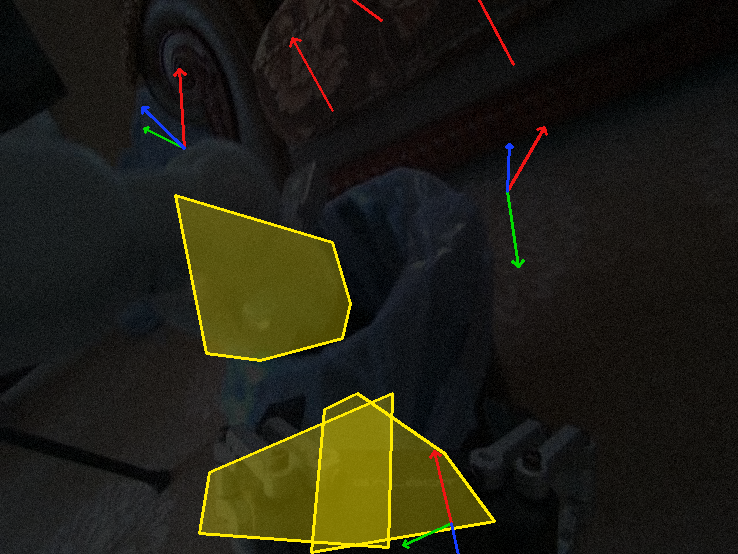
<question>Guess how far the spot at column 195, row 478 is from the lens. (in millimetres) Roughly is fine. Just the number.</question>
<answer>678</answer>
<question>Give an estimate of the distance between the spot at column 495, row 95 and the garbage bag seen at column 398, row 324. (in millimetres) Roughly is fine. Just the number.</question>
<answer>663</answer>
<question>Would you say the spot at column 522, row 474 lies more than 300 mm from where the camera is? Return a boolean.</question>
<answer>false</answer>
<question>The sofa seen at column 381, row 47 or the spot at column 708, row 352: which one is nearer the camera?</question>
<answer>spot at column 708, row 352</answer>
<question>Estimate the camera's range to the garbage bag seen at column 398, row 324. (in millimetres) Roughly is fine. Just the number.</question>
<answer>255</answer>
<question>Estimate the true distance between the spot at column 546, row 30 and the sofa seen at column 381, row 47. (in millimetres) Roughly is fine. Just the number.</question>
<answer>315</answer>
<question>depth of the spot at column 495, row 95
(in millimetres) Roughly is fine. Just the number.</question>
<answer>785</answer>
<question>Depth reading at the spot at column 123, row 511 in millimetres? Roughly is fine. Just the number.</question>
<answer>702</answer>
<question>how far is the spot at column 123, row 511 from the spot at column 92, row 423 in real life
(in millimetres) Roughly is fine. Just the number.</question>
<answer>458</answer>
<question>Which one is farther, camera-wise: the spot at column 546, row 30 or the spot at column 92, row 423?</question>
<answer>spot at column 92, row 423</answer>
